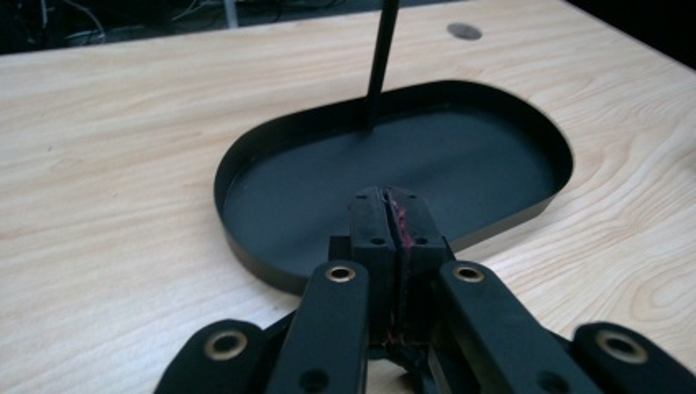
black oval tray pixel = 247,164
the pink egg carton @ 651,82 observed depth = Not in the image.
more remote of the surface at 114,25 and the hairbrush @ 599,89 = No hairbrush in view.
